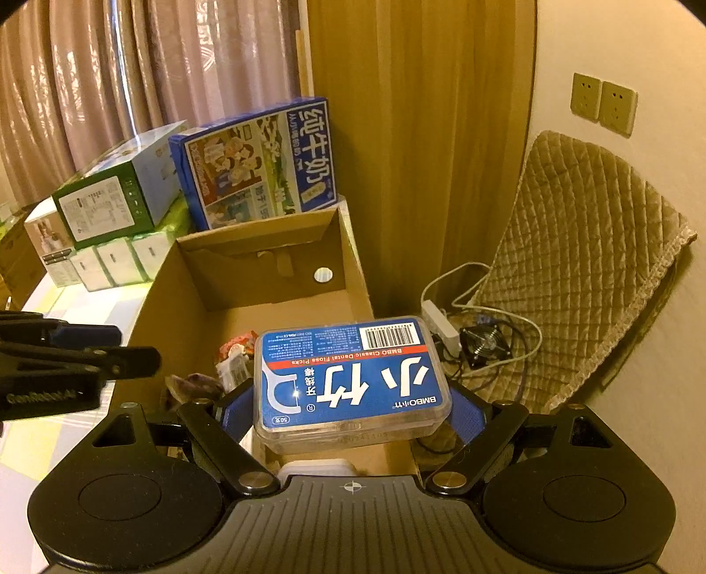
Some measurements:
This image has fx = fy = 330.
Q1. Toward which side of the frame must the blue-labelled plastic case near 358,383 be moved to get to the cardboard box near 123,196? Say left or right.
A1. Left

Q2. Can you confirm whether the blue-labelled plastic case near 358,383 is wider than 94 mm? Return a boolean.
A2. False

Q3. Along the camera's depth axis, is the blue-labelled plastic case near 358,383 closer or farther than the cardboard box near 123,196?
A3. Closer

